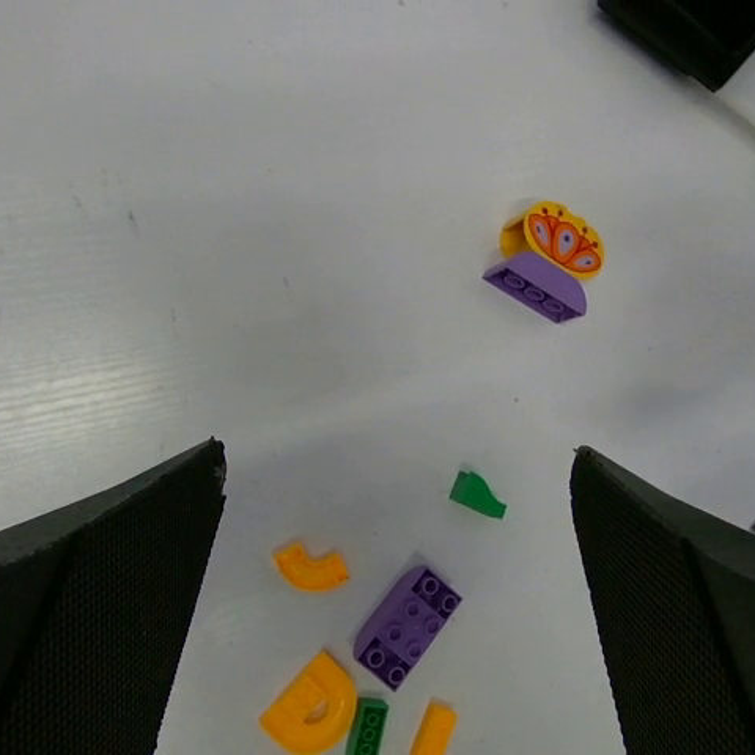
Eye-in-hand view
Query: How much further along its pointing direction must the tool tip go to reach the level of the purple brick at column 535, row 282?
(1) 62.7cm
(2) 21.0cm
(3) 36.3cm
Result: (2)
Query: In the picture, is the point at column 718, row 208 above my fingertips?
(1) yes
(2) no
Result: (1)
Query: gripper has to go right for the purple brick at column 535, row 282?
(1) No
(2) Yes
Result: (2)
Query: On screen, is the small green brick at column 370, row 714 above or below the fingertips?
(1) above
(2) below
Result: (2)
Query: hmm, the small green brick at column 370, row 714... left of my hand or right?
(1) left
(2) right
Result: (1)
